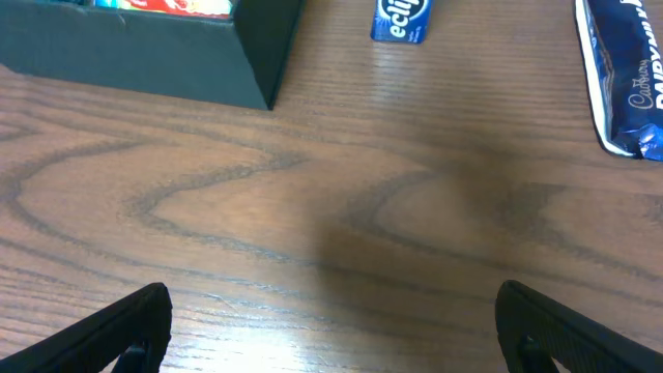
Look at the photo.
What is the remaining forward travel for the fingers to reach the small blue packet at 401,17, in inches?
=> 7.1in
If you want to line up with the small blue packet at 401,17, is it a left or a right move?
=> right
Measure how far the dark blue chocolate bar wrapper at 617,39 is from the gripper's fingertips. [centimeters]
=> 25.3cm
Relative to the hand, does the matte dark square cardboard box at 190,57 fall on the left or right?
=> left
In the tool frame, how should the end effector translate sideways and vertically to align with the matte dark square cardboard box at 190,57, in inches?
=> 3.1in left; 2.3in up
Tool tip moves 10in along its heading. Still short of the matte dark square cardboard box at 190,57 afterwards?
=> nope
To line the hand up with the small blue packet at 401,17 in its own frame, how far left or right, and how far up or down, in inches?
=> 1.9in right; 3.2in up
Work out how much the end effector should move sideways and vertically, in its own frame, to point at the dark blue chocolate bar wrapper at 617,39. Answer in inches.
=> 7.2in right; 2.6in up
